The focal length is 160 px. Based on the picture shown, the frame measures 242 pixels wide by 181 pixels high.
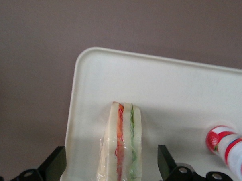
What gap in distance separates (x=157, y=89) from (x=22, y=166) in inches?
10.91

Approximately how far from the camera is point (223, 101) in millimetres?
248

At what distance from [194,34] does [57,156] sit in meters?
0.253

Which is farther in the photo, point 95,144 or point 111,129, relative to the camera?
point 95,144

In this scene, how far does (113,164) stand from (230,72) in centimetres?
22.7

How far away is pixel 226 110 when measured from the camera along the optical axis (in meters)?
0.249

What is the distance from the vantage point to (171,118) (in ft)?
0.839

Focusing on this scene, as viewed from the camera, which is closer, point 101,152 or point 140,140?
point 140,140

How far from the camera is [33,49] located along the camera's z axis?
0.878 feet

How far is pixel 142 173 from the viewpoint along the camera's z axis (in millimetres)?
266

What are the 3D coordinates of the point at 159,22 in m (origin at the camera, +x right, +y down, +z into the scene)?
(0.062, -0.110, 0.250)

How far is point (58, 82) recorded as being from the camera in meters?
0.268

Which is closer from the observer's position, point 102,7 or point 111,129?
point 111,129

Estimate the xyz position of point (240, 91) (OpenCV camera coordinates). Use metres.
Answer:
(0.191, 0.002, 0.246)

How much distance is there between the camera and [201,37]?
0.809ft

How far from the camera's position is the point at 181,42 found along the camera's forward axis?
9.81 inches

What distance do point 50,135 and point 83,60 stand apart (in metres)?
0.145
